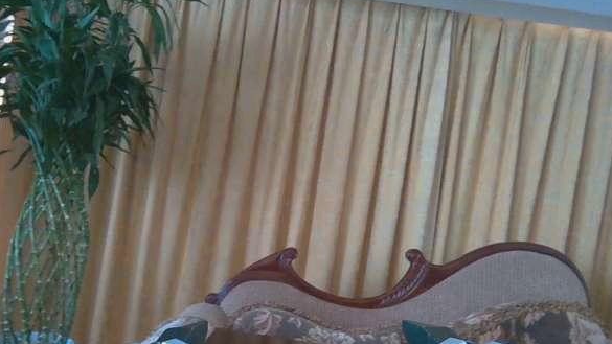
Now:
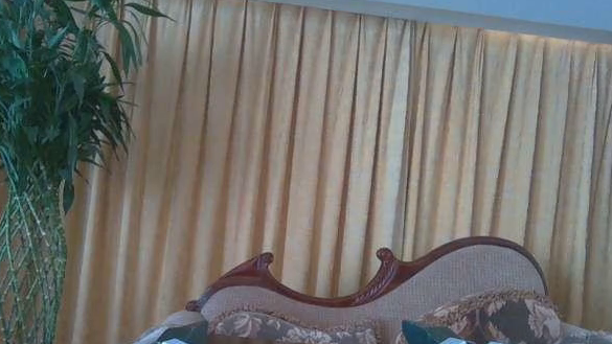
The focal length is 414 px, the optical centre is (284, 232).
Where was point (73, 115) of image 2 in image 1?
[101, 98]
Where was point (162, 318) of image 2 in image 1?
[181, 309]
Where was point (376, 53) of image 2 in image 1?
[414, 45]
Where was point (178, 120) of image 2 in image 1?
[207, 109]
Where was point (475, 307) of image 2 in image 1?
[511, 317]
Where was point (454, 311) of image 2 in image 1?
[487, 319]
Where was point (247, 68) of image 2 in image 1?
[279, 58]
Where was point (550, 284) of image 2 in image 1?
[593, 297]
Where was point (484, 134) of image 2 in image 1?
[527, 134]
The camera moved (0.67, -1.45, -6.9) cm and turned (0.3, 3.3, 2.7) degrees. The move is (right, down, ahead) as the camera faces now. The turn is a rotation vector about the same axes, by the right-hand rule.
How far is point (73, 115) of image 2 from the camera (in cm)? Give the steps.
In image 1: (101, 98)
Lens distortion: small
Corrected for the turn = (101, 98) rotated by (-0.3, -3.3, -2.7) degrees = (66, 106)
Disparity in y = 106 - 115 = -9 px, too small to triangulate
Depth by eye: about 168.1 cm
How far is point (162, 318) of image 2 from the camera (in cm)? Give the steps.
In image 1: (181, 309)
Lens distortion: small
Corrected for the turn = (181, 309) rotated by (-0.3, -3.3, -2.7) degrees = (159, 318)
Disparity in x = 159 - 162 = -3 px, too small to triangulate
Depth by eye: about 240.5 cm
